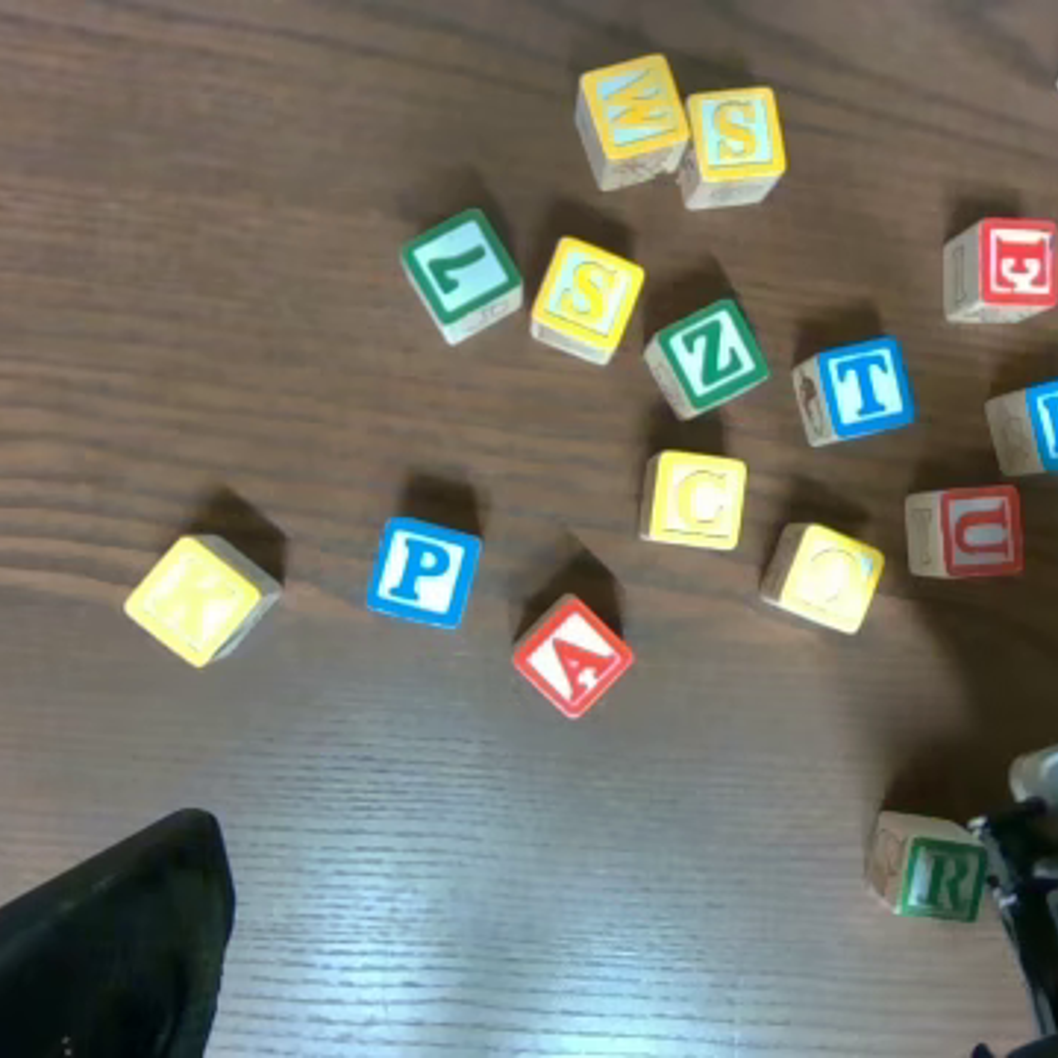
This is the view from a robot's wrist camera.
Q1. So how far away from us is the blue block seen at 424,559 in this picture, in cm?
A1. 30.7 centimeters

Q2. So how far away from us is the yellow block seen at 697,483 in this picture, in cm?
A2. 31.9 centimeters

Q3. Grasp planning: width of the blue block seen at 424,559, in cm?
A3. 3.1 centimeters

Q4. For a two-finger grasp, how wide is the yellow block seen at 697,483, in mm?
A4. 32 millimeters

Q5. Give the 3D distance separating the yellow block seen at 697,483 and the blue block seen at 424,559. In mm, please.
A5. 93 millimeters

